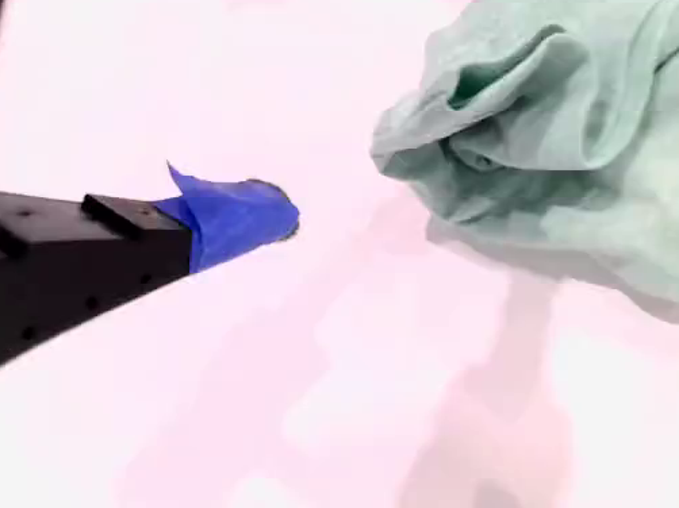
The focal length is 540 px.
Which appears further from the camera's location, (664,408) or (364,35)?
(364,35)

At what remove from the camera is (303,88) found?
0.219m

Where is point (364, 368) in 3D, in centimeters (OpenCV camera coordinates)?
(0.9, 4.0, 18.9)

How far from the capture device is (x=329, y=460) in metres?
0.193

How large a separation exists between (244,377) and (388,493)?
0.075 m

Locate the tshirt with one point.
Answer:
[579,106]

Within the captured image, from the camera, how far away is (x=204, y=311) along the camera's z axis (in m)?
0.237

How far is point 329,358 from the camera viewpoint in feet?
0.649

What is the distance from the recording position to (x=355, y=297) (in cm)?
19.5

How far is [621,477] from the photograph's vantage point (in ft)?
0.459

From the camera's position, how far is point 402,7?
0.196m

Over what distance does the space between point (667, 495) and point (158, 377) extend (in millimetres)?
200

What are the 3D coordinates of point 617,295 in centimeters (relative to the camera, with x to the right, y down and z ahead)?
(7.5, 1.1, 14.8)

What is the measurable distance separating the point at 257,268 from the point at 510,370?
110 mm

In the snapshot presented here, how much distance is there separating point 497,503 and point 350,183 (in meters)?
0.116

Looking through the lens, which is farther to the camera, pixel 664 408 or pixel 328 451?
pixel 328 451

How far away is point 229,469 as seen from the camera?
0.220 metres
